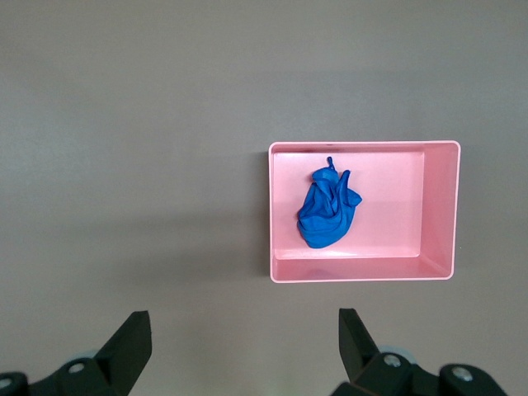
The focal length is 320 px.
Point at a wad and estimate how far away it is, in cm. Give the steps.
Location: (327, 208)
Opposite edges: (310, 247), (344, 171)
Size in the image = sqrt((344 - 310)**2 + (247 - 171)**2) = 83 px
Physical size ~ 15.9 cm
Distance = focal length * physical size / size in the image = 320 * 15.9 / 83 = 61.3 cm
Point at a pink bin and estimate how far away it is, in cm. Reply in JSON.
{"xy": [355, 270], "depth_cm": 60.3}
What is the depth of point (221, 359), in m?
0.673
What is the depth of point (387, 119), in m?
0.612
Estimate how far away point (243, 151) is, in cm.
61.8
